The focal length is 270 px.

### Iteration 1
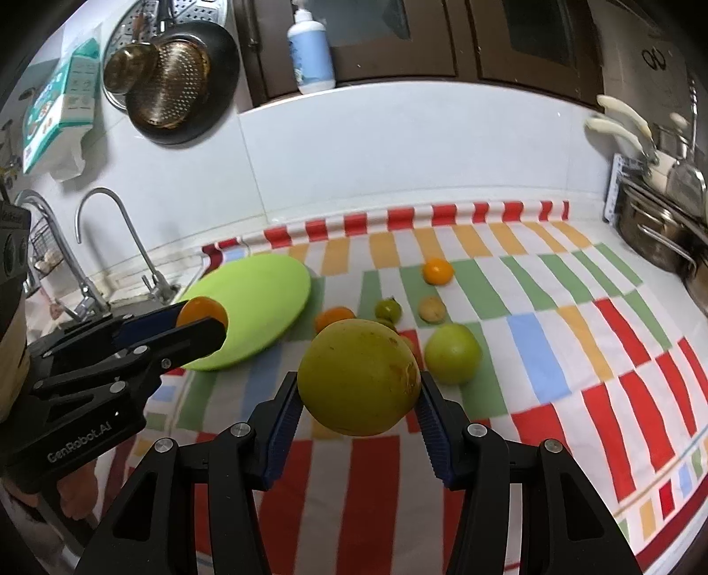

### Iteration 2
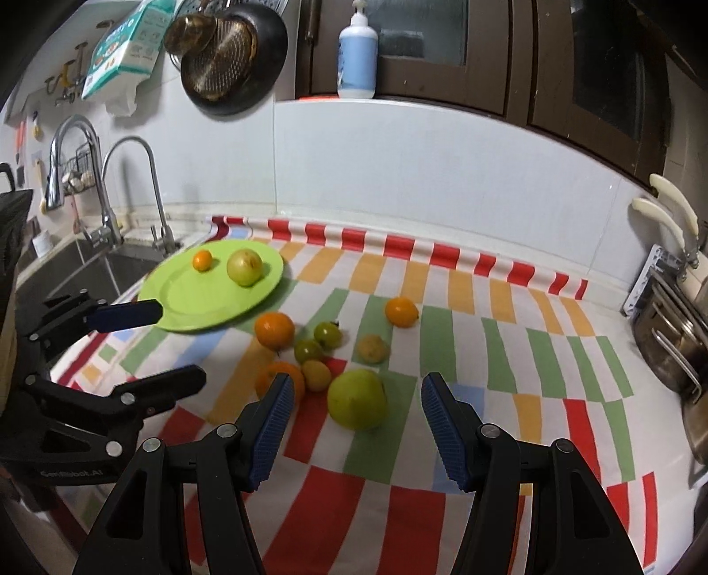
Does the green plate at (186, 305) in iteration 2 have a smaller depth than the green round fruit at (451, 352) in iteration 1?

no

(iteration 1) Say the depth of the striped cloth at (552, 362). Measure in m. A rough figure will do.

0.21

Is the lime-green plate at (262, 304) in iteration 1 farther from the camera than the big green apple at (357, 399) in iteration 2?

yes

